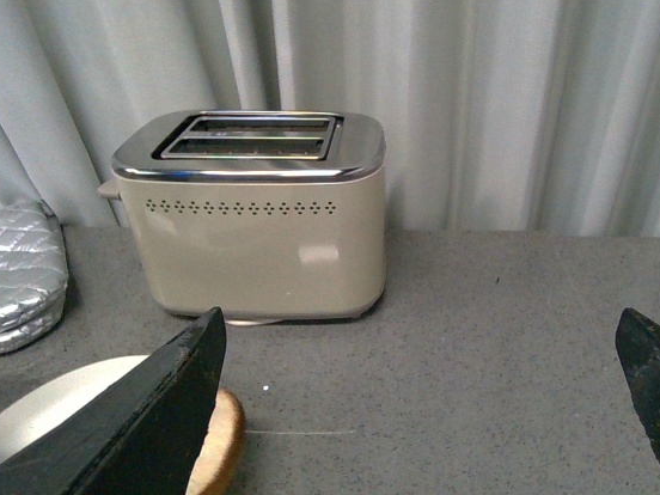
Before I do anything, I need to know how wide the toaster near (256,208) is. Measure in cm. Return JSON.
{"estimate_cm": 23.3}

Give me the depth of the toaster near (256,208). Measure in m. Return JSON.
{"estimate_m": 0.414}

